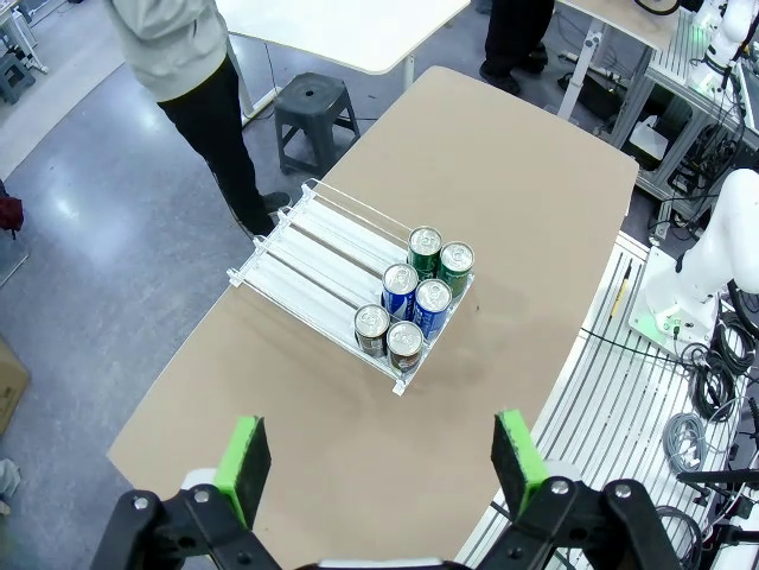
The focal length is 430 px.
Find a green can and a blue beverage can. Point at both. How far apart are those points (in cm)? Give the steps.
Green can: pixel (457, 255), depth: about 62.9 cm
Blue beverage can: pixel (401, 279), depth: about 61.5 cm
Gap in the image plane: about 9.1 cm
Depth gap = 62.9 - 61.5 = 1.4 cm
Straight-line distance = sqrt(gap in the image plane^2 + depth gap^2) = sqrt(9.1^2 + 1.4^2) = 9.2 cm
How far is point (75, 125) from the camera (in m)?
2.31
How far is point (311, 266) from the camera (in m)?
0.78
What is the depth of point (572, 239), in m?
0.81
